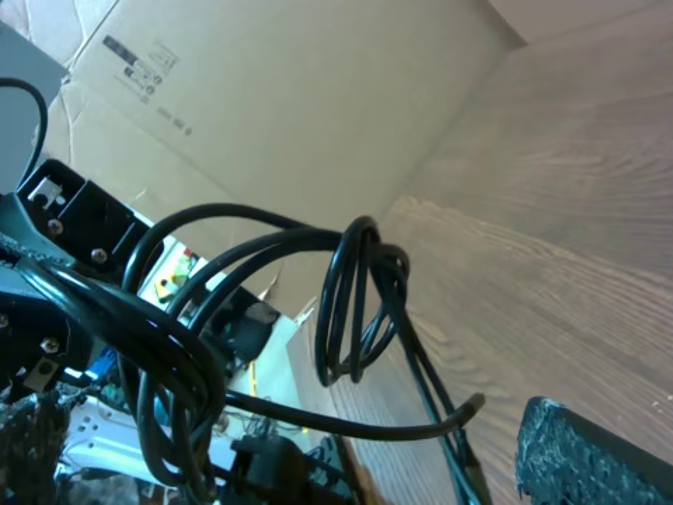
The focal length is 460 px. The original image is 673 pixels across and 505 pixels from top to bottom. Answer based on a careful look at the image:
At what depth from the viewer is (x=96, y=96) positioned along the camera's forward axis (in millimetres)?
852

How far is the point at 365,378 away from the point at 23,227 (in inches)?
23.09

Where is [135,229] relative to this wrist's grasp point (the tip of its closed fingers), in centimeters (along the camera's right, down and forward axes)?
(-8.9, -4.5, 11.7)

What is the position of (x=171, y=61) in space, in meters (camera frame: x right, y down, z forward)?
(-0.327, -0.380, 0.873)

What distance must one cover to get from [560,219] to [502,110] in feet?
1.22

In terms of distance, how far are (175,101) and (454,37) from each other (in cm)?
59.9

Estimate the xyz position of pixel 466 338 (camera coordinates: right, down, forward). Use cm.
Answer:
(15.4, 10.4, 56.1)

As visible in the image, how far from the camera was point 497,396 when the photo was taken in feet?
1.55

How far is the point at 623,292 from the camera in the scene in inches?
16.96

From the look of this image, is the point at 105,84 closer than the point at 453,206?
No

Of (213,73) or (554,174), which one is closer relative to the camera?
(554,174)

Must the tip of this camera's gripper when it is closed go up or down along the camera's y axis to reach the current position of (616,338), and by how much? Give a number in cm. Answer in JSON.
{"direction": "down", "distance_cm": 4.0}

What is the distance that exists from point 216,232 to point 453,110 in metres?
0.58

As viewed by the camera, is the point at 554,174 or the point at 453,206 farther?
the point at 453,206

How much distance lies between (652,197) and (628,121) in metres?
0.14

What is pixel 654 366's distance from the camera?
0.37 m

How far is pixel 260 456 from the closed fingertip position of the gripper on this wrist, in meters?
0.40

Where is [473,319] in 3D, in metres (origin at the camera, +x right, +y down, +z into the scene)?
(0.165, 0.081, 0.570)

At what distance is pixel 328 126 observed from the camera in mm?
966

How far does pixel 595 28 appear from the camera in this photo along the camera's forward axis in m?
0.76

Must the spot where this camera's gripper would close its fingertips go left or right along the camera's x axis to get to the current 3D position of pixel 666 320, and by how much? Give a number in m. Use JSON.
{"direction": "right", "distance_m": 0.272}

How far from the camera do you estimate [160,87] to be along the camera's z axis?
87.8cm

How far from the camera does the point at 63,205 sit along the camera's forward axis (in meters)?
0.20

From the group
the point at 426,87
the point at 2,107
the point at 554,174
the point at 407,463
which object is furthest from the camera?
the point at 2,107

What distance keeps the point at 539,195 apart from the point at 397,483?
0.40m

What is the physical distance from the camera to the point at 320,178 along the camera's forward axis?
984 millimetres

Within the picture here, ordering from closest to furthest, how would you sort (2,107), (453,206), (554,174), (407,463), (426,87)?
(407,463) < (554,174) < (453,206) < (426,87) < (2,107)
